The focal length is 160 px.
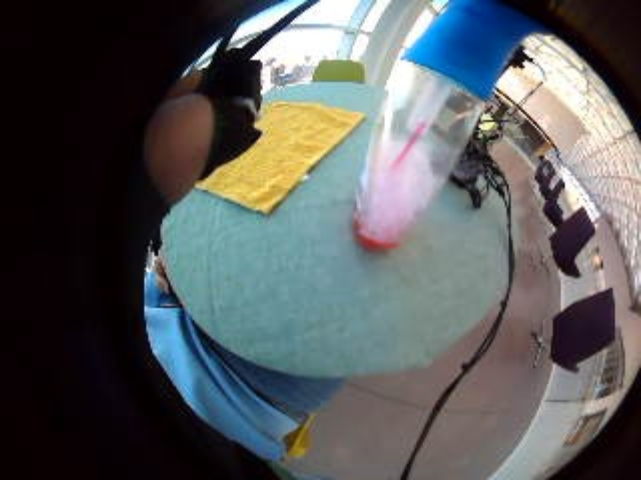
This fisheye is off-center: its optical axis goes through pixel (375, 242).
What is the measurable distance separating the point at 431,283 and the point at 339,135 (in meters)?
0.258

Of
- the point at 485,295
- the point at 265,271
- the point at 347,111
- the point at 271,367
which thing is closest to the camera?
the point at 271,367

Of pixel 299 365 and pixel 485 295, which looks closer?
pixel 299 365

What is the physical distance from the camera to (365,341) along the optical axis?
0.129 meters

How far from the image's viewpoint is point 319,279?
142mm

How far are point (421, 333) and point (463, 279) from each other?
8.3cm

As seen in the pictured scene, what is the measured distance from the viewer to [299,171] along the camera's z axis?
0.588 ft

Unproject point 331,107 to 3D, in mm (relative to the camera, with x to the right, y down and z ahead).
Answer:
(-98, -299, 272)

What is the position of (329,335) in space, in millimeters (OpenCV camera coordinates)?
(-39, 79, 122)

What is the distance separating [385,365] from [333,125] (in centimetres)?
35.3

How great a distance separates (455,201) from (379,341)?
21.0cm

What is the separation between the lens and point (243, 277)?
0.381 feet

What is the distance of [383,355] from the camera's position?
0.418 ft

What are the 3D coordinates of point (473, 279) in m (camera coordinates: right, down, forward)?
(0.123, 0.047, 0.180)

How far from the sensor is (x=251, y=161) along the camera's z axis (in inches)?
6.47

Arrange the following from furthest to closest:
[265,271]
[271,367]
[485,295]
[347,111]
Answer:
[347,111], [485,295], [265,271], [271,367]

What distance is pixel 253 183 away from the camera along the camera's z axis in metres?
0.151

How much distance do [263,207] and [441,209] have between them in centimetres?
21.9

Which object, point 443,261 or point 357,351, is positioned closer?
point 357,351

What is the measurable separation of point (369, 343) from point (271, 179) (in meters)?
0.207

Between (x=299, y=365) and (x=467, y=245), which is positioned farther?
(x=467, y=245)

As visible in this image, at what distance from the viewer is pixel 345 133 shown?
23.5cm

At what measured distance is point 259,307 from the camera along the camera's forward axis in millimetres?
112
